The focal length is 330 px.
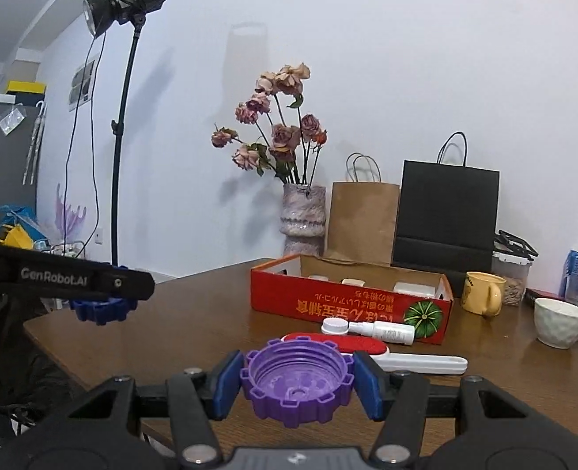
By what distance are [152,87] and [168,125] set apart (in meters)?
0.274

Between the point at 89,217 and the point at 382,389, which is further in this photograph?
the point at 89,217

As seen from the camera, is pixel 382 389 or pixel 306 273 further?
pixel 306 273

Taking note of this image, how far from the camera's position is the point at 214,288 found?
686 millimetres

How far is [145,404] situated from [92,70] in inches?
92.47

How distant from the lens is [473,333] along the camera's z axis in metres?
0.490

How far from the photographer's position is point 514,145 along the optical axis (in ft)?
2.399

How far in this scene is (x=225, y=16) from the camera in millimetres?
1164

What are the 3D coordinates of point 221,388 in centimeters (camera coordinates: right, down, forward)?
(-2.2, 4.8, 9.5)

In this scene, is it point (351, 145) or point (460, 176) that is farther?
point (351, 145)

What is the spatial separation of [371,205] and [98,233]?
1.540 m

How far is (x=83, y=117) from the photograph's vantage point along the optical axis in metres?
1.741

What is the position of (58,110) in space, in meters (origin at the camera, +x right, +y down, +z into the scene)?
(-1.765, -1.033, 1.951)

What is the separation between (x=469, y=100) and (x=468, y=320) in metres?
0.621

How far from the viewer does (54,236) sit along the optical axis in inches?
76.08

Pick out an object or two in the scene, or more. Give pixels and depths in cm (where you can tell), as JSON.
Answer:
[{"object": "blue cap", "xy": [98, 310]}, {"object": "light stand", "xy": [119, 132], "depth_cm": 97.6}, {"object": "purple toothed cap", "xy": [297, 380], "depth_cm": 12.5}]

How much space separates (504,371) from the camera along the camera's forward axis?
0.348m

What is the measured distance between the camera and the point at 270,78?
2.744ft
